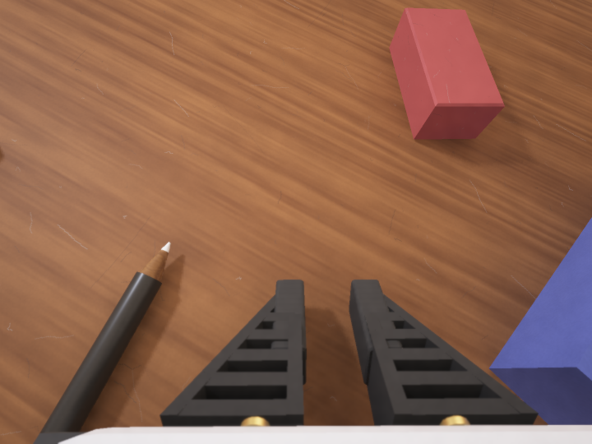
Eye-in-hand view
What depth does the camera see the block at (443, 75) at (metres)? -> 0.135 meters
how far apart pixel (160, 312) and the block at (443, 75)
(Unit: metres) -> 0.136 meters
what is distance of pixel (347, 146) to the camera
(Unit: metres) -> 0.144 meters
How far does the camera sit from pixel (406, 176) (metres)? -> 0.141 meters
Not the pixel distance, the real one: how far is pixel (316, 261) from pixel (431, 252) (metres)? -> 0.044 meters
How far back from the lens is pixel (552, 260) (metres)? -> 0.131 meters
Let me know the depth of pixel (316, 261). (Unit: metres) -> 0.123 meters
